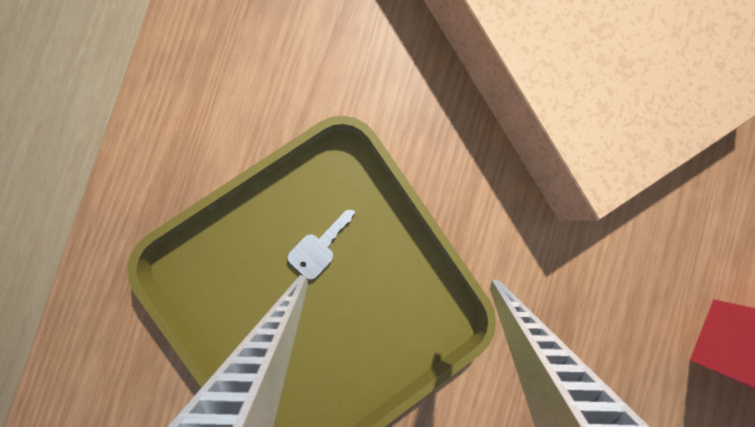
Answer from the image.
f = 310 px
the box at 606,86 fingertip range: 0.155m
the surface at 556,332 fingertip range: 0.124m
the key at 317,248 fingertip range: 0.059m
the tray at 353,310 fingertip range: 0.053m
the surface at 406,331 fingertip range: 0.057m
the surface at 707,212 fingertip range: 0.222m
